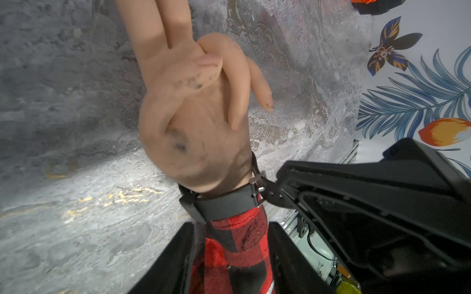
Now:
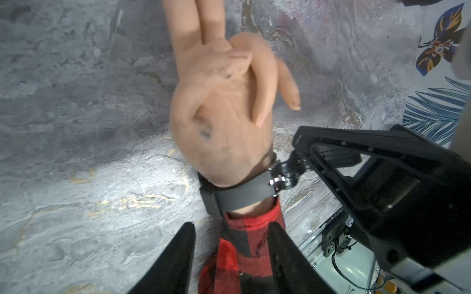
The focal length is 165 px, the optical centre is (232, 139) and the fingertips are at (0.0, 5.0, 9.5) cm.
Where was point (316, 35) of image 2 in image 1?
[291, 33]
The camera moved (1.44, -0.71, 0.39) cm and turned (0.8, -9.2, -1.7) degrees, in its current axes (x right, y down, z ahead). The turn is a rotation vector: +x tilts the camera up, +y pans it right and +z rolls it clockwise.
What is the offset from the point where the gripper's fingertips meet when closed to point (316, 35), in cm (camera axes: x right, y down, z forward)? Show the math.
Match in image 1: (291, 33)
Lens distortion: small
Corrected for the turn = (291, 33) rotated by (-0.8, 9.2, 1.7) degrees = (326, 31)
Shift in x = 326 − 316 = 10 px
Pixels from centre = 326 − 232 = 94 px
Depth = (focal length × move right − pixels from centre × move ahead) ÷ shift = (165 × 1.44 − 94 × 0.39) ÷ 10 = (237.6 − 36.66) ÷ 10 = 200.94 ÷ 10 = 20.1 cm
Right of the camera ≈ 10.3 cm
Down from the camera ≈ -11.8 cm
Offset = (right, down, depth) − fingertips = (10.3, -11.8, 20.1) − (0.0, 5.0, 9.5) = (10.3, -16.8, 10.6) cm
Between the fingers? no
